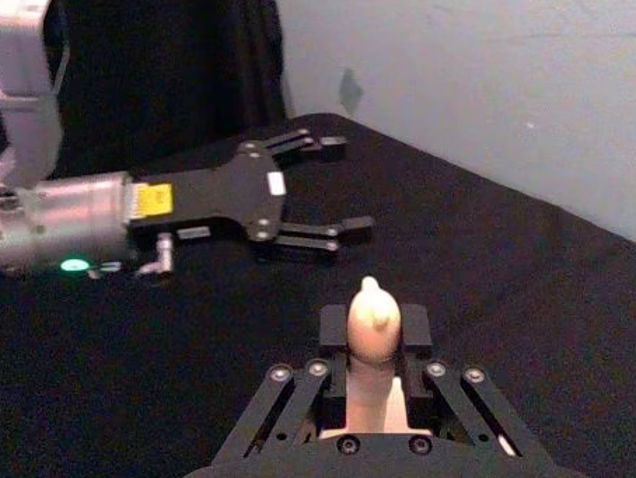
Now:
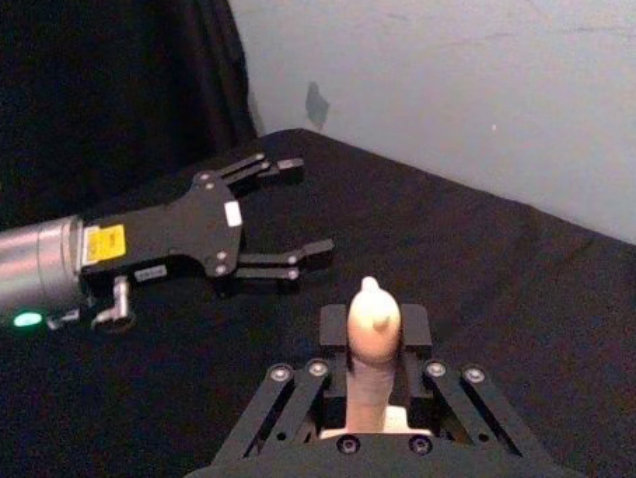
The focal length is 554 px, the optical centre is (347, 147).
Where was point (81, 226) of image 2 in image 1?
[131, 182]
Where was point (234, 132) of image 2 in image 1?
[266, 112]
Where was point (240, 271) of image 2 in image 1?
[280, 238]
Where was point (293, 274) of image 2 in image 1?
[333, 245]
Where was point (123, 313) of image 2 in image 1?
[167, 267]
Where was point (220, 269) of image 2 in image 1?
[262, 235]
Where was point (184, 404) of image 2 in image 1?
[210, 363]
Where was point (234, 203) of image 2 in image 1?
[278, 174]
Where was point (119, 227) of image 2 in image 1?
[167, 186]
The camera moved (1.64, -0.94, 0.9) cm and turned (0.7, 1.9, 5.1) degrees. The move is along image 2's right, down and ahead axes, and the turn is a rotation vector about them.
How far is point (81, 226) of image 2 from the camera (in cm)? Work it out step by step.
In image 1: (131, 182)
Lens distortion: small
With the camera's turn undone = (131, 182) rotated by (-0.7, -1.9, -5.1) degrees = (114, 209)
Shift in x = 114 - 81 = 33 px
Pixels from centre = 114 - 347 = -233 px
Depth = (focal length * move right - pixels from centre * move ahead) / shift = (554 * 1.64 - (-233) * 0.9) / 33 = (908.56 - (-209.7)) / 33 = 1118.26 / 33 = 33.9 cm
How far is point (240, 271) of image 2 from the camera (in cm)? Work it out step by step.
In image 1: (280, 238)
Lens distortion: small
With the camera's turn undone = (280, 238) rotated by (-0.7, -1.9, -5.1) degrees = (270, 252)
Shift in x = 270 - 240 = 30 px
Pixels from centre = 270 - 347 = -77 px
Depth = (focal length * move right - pixels from centre * move ahead) / shift = (554 * 1.64 - (-77) * 0.9) / 30 = (908.56 - (-69.3)) / 30 = 977.86 / 30 = 32.6 cm
